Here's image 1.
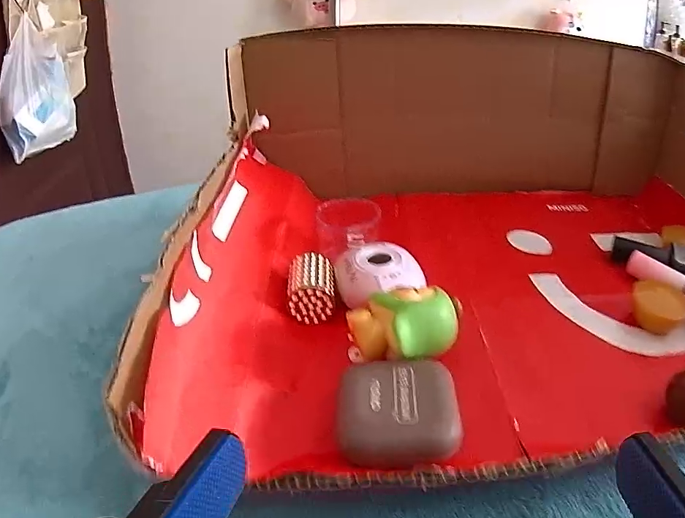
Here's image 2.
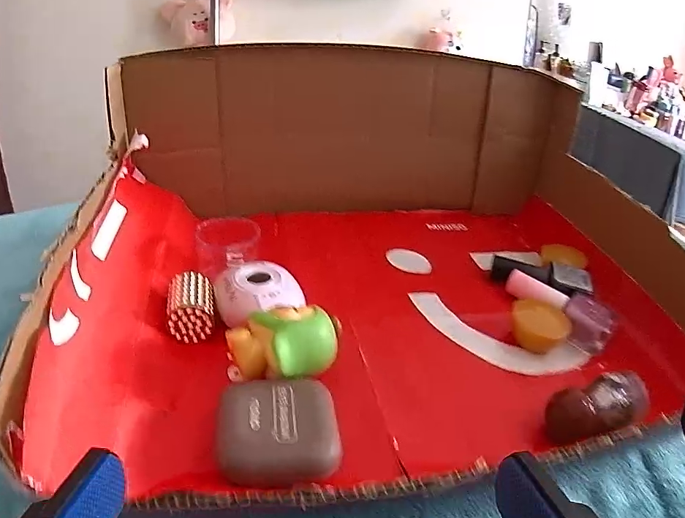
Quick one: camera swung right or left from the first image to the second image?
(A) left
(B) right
(B) right

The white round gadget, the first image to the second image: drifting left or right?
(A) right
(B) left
(B) left

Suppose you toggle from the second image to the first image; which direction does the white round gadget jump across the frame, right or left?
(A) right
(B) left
(A) right

